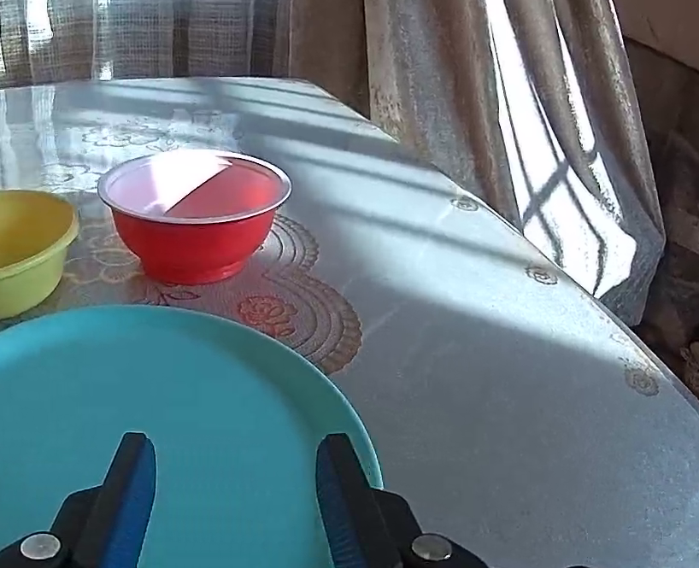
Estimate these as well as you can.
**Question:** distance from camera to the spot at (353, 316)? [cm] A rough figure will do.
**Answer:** about 30 cm

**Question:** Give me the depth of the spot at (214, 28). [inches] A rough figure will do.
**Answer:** about 41 in

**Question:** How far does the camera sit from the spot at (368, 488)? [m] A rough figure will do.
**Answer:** about 0.10 m

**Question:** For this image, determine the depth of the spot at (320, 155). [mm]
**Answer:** about 545 mm

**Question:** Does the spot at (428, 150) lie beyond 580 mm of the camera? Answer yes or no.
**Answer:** yes

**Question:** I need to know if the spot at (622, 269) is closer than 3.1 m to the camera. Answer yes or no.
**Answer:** yes

